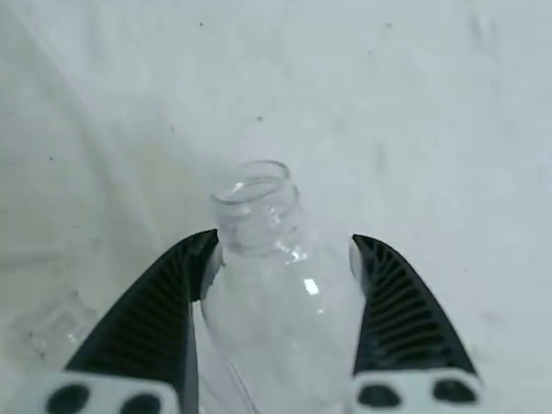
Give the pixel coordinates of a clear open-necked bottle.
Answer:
(268, 297)

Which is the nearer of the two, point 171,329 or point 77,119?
point 171,329

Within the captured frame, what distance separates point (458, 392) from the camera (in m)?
0.077

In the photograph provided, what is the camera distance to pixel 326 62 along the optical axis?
0.547 feet

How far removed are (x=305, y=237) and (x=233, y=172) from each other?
3.7 cm

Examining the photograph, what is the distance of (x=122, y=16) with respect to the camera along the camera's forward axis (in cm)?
15.4

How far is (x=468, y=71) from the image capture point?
17.5 centimetres

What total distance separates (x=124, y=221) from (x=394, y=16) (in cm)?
12.7

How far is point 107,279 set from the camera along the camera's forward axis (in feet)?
0.518

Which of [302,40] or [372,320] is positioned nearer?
[372,320]

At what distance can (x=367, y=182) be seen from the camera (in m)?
0.173

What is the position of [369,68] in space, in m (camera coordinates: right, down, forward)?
(0.036, -0.053, 0.169)

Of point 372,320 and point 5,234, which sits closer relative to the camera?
point 372,320

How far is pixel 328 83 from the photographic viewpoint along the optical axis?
16.7cm

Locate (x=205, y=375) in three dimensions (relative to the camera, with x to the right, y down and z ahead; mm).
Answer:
(-26, 62, 167)

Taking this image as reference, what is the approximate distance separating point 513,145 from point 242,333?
13.3cm

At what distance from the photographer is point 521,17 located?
176mm

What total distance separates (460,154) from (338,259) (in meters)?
0.066
